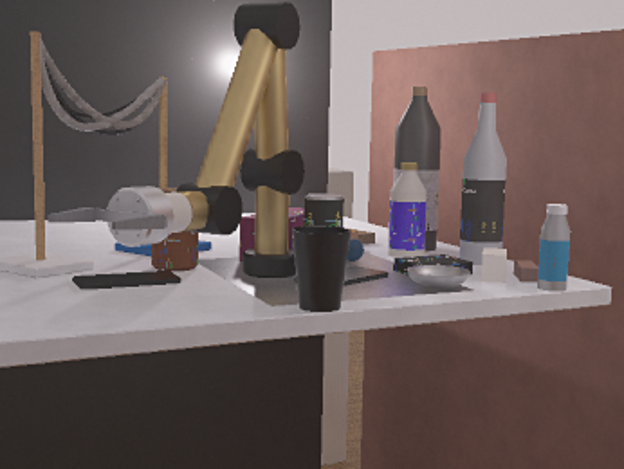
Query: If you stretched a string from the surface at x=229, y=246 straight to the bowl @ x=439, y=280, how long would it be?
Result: 1.7 ft
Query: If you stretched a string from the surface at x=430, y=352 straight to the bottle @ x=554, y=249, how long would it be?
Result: 2.8 ft
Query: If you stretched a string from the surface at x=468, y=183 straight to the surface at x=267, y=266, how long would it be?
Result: 1.3 ft
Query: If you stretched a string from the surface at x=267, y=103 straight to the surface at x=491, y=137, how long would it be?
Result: 1.4 ft
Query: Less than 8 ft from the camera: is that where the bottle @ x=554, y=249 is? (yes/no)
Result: Yes
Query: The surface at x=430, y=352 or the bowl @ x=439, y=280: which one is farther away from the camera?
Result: The surface at x=430, y=352
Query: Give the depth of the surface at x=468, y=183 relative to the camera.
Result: 5.1 ft
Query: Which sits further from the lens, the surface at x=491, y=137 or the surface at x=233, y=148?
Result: The surface at x=491, y=137
